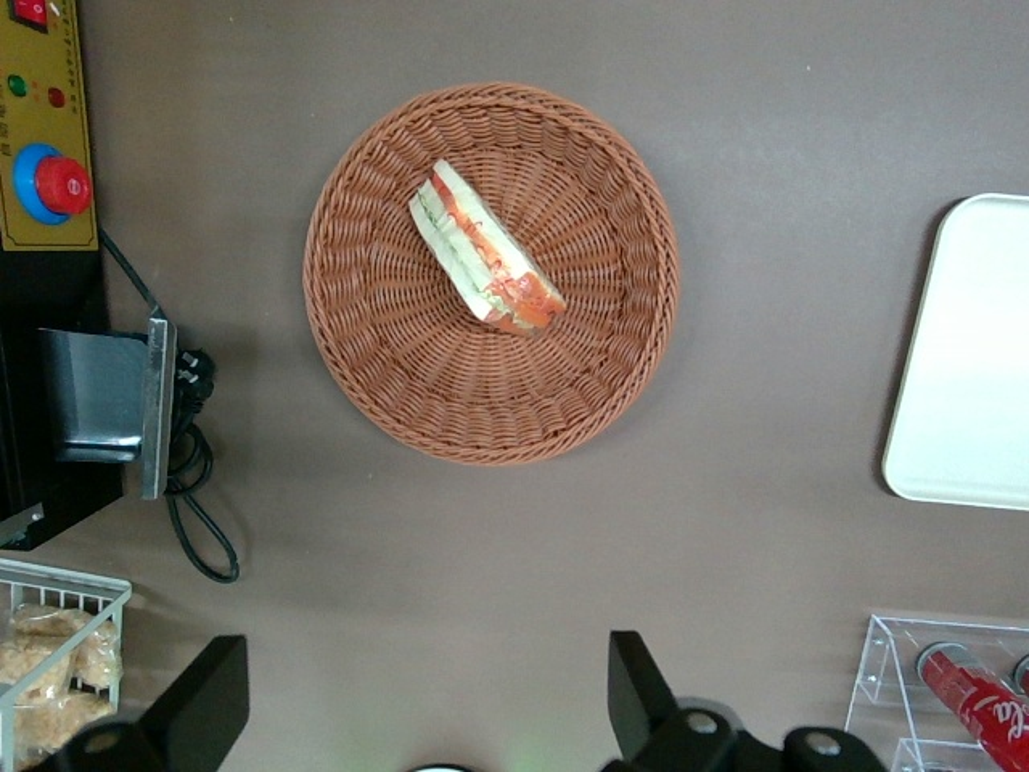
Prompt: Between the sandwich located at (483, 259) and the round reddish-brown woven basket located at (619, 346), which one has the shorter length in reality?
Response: The sandwich

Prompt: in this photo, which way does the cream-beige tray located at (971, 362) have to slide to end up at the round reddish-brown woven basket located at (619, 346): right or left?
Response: Left

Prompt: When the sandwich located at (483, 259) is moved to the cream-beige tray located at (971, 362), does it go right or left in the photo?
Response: Right

